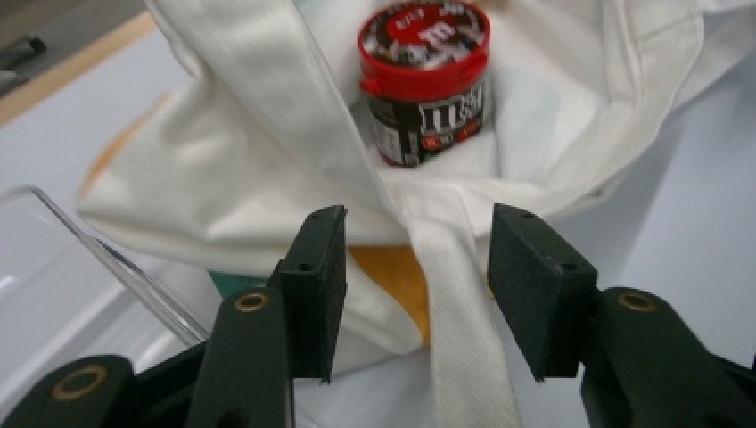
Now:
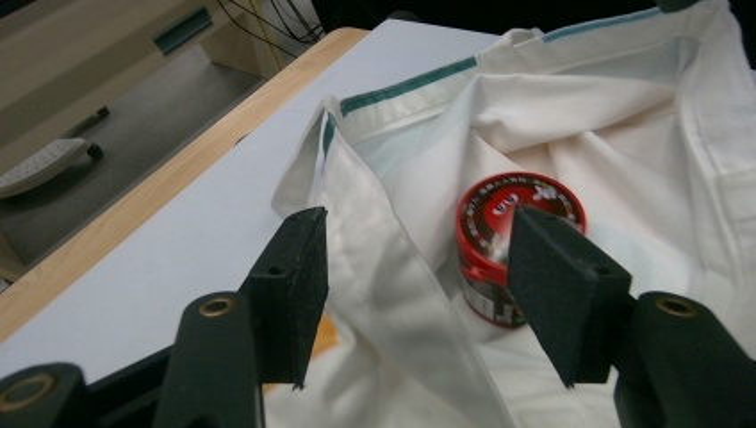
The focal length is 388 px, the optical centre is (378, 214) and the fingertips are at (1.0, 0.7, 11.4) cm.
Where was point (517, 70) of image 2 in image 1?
out of view
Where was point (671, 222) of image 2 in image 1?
[583, 61]
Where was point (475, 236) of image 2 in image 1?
[374, 46]
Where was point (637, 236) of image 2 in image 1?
[551, 79]
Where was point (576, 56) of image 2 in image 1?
out of view
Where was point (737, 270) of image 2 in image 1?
[637, 93]
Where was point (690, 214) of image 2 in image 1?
[600, 45]
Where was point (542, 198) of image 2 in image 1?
[449, 13]
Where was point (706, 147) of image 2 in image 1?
out of view
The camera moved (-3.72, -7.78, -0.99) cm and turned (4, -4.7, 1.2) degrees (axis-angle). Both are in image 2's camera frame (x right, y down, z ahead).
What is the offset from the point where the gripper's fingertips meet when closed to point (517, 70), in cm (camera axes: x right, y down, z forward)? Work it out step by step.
In image 1: out of view, so can't triangulate
Depth ≈ 27.6 cm
Right of the camera = (x − centre x) × depth / focal length = (517 − 378) × 27.6 / 388 = 9.9 cm
Down from the camera = (y − centre y) × depth / focal length = (70 − 214) × 27.6 / 388 = -10.2 cm
Offset = (right, down, depth) − fingertips = (9.9, -10.2, 27.6) − (1.0, 0.7, 11.4) = (8.9, -10.9, 16.2) cm
If I closed now, would that point be between the fingertips? no
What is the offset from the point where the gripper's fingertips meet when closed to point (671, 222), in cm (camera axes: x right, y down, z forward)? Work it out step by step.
In image 1: (583, 61)
Lens distortion: small
Without the rotation = (583, 61) rotated by (-4, 4.7, -1.2) degrees = (617, 80)
Shift in y = 80 − 222 = -142 px
Pixels from centre = 80 − 214 = -134 px
Depth = (focal length × move down − pixels from centre × move ahead) / shift = (388 × (-7.78) − (-134) × (-0.99)) / (-142) = (-3018.64 − 132.66) / (-142) = -3151.3 / (-142) = 22.2 cm
Right of the camera = (x − centre x) × depth / focal length = (671 − 378) × 22.2 / 388 = 16.8 cm
Down from the camera = (y − centre y) × depth / focal length = (222 − 214) × 22.2 / 388 = 0.5 cm
Offset = (right, down, depth) − fingertips = (16.8, 0.5, 22.2) − (1.0, 0.7, 11.4) = (15.8, -0.2, 10.8) cm
If I closed now, would that point be between the fingertips? no
